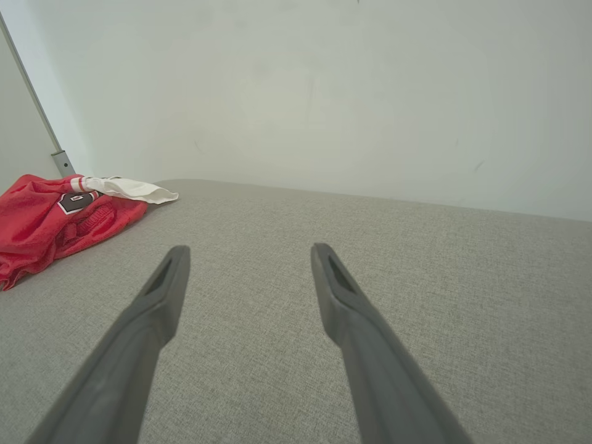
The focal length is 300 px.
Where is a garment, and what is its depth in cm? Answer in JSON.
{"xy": [53, 216], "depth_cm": 37.6}
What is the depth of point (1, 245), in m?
0.34
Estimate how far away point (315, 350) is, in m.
0.21
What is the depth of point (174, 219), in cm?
42.3
